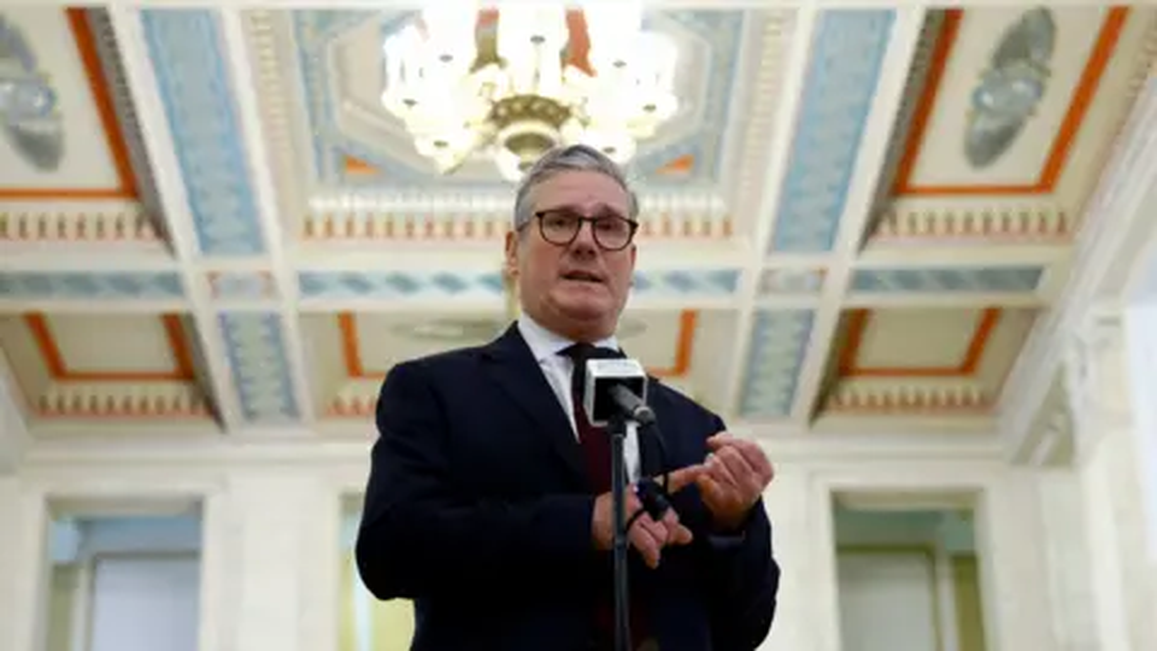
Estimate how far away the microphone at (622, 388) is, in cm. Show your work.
Opposite edges: (583, 392), (647, 392)
Actual size across the view ~ 7.3 cm
Apparent size = 647 - 583 = 64 px
Focal length ~ 2030 px
Distance = focal length * actual size / apparent size = 2030 * 7.3 / 64 = 231.5 cm
